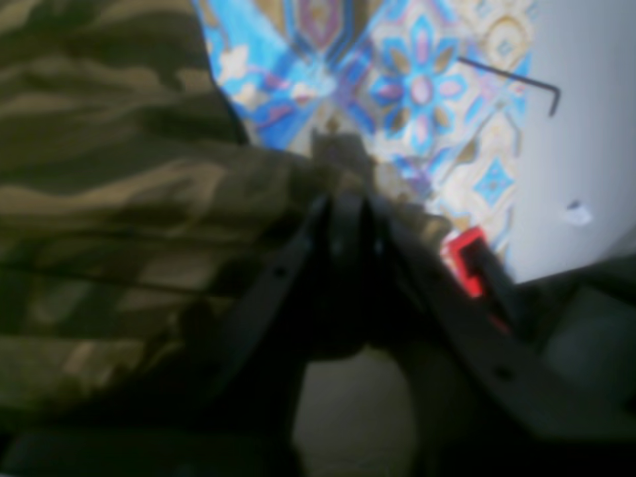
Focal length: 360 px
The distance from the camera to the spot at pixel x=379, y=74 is 8.1 inches.
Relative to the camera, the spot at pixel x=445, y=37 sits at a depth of 8.3 inches.
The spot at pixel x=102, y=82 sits 6.1 inches from the camera.
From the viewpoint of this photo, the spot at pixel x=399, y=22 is 7.9 inches away.
